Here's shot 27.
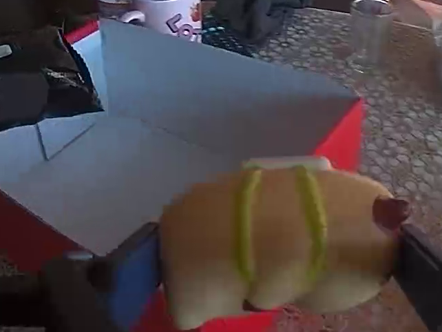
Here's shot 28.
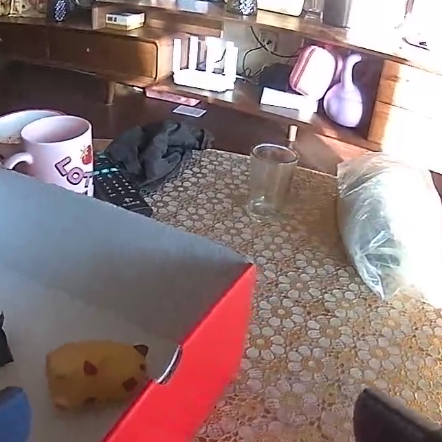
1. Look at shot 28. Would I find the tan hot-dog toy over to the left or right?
Left.
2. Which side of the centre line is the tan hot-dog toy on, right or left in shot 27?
Right.
